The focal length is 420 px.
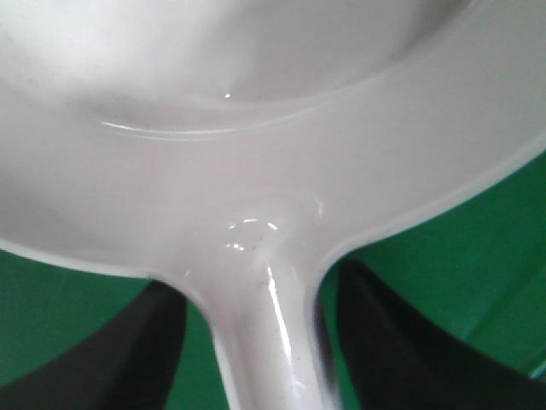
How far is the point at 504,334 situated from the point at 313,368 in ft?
0.406

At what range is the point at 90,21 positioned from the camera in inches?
4.48

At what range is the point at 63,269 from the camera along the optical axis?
0.497 feet

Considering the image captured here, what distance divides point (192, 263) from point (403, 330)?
0.056 meters

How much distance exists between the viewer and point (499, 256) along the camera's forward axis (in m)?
0.171

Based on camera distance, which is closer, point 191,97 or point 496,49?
point 496,49

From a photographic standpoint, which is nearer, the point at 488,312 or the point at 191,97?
the point at 191,97

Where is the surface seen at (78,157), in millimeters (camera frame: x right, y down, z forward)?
(-57, -9, 131)

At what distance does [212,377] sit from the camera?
167 mm

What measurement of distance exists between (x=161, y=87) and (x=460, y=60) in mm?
89

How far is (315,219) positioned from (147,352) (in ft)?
0.180

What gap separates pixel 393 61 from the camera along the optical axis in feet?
0.384

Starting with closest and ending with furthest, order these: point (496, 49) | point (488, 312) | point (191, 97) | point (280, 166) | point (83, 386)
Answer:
point (83, 386) → point (496, 49) → point (280, 166) → point (191, 97) → point (488, 312)

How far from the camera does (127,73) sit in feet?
0.396

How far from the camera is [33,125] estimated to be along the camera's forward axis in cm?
12.3

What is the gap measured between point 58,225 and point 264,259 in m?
0.059

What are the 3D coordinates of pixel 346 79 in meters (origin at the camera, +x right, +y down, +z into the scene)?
(0.024, -0.031, 0.121)

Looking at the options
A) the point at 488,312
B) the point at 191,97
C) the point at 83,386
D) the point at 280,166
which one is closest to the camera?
the point at 83,386

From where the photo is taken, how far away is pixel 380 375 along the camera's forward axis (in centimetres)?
7.9

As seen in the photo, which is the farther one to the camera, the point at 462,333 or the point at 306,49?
the point at 462,333

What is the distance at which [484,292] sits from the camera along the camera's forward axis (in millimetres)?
179

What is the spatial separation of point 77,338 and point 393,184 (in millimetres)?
132

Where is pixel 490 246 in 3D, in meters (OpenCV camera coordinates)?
(0.092, 0.024, 0.170)
